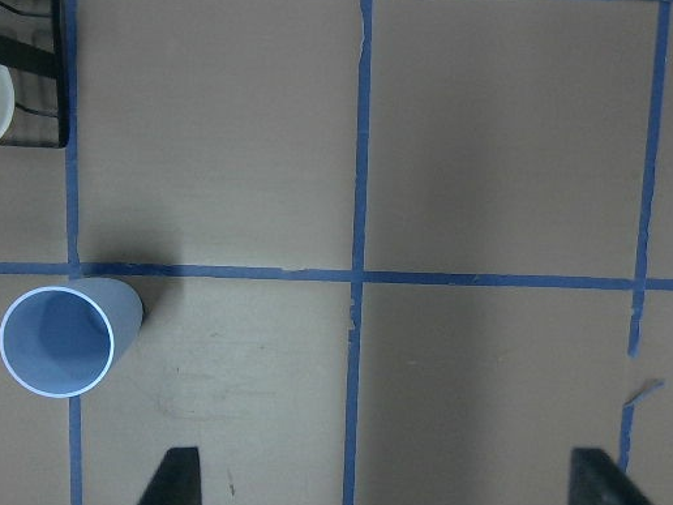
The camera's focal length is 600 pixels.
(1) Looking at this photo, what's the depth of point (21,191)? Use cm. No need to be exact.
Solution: 51
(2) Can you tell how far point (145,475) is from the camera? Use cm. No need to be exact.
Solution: 54
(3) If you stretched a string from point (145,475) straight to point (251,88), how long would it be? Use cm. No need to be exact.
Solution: 35
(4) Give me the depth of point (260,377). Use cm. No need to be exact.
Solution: 53
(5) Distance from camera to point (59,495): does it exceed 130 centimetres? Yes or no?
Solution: No.
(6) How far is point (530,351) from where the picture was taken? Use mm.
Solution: 523
